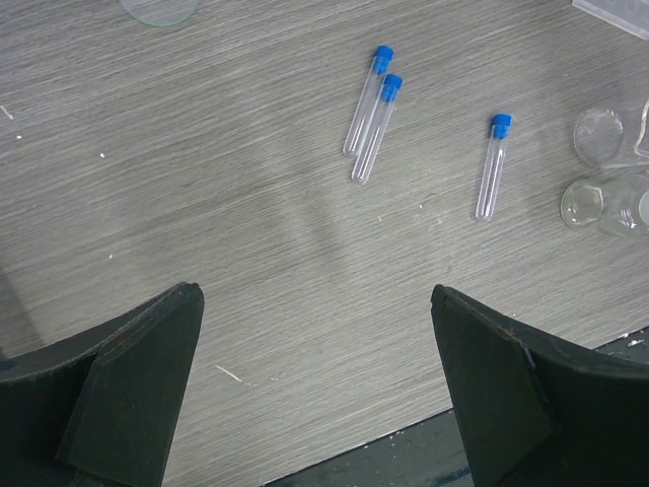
- end effector lateral offset to the blue-capped test tube at 383,55 (mm; count left as positive): -48
- fingers to the blue-capped test tube at 383,55 forward along the gripper's axis (mm): 211
